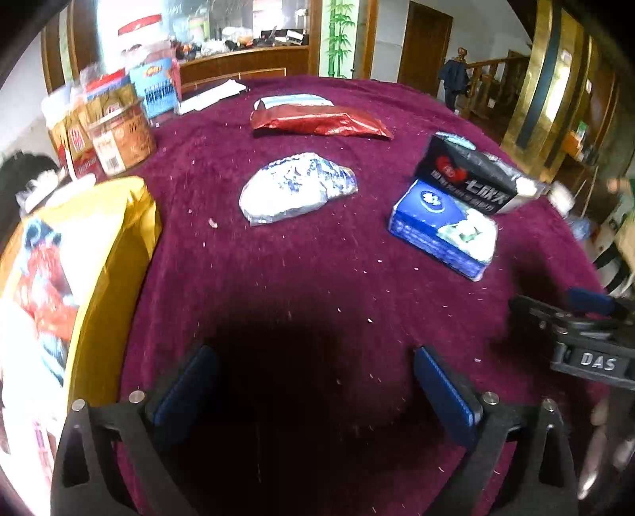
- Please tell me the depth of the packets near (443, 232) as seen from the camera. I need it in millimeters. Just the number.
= 136
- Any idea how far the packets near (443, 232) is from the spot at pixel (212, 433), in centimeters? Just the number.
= 17.0
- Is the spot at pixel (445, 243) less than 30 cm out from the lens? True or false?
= True
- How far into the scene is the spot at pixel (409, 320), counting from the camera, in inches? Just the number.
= 5.0
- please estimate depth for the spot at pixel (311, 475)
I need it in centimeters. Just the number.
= 8.1
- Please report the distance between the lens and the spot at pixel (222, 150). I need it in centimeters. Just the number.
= 23.0
